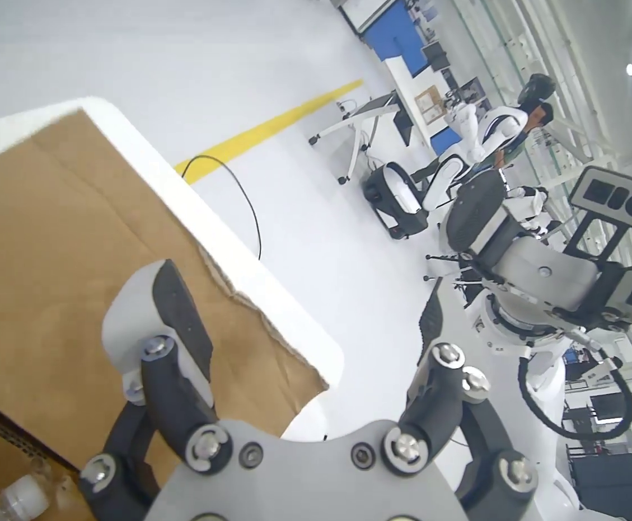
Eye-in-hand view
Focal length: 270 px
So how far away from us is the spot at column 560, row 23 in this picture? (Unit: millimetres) 5392 millimetres.
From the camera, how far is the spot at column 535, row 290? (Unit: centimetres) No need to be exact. 19 centimetres.
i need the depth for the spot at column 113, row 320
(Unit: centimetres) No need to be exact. 8 centimetres.
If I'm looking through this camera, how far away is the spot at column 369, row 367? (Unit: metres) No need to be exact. 1.72 metres.
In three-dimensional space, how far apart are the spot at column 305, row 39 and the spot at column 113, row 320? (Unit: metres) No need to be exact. 3.93 metres.
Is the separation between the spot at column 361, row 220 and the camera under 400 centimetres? Yes.
